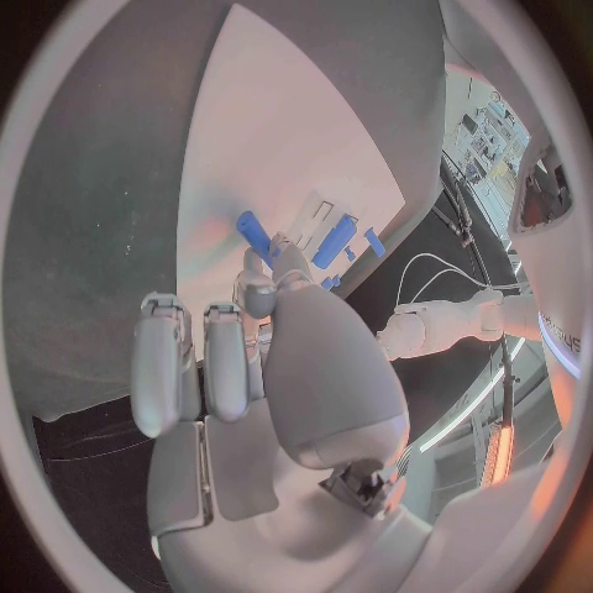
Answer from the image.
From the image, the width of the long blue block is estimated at 2.7 cm.
